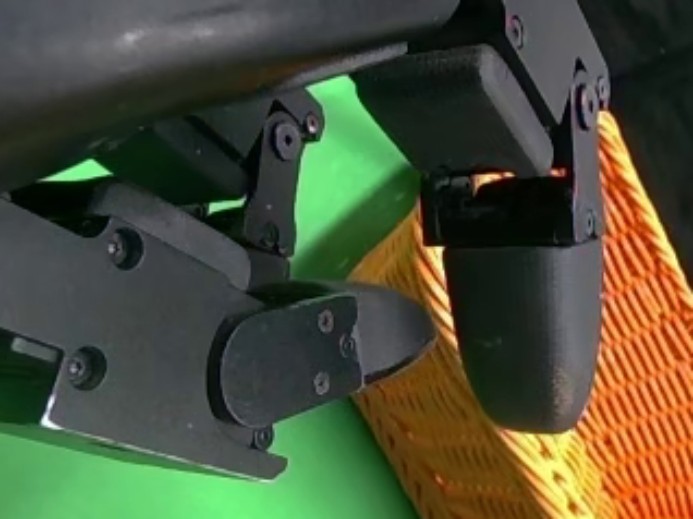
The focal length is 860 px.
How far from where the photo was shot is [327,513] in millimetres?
306

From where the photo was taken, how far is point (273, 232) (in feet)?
0.433

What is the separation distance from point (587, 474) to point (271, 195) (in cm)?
35.4

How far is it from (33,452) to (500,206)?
0.525ft

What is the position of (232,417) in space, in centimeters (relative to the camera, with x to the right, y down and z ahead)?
(-1.3, 1.9, 10.4)

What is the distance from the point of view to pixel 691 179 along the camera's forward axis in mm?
851

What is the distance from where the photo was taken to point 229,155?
0.127m

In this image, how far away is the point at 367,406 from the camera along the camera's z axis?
0.327m

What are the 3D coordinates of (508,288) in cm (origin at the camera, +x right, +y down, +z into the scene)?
(2.5, 0.5, 13.2)

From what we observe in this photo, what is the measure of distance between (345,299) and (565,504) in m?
0.162

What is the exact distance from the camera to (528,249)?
12.9 centimetres

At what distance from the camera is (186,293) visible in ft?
0.323

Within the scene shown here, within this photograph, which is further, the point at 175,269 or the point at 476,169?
the point at 476,169

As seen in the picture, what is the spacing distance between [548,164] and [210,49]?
0.071 metres

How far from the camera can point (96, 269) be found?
0.088 m

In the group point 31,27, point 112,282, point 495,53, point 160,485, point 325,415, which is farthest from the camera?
point 325,415

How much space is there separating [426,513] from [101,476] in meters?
0.137

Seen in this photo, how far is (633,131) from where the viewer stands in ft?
2.807

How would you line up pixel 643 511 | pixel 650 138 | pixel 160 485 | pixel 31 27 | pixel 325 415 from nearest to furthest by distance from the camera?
1. pixel 31 27
2. pixel 160 485
3. pixel 325 415
4. pixel 643 511
5. pixel 650 138

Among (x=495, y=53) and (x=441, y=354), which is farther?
(x=441, y=354)

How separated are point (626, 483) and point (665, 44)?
525 millimetres

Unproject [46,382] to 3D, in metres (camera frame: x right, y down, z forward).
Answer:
(-0.028, 0.012, 0.085)

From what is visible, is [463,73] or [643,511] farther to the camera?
[643,511]
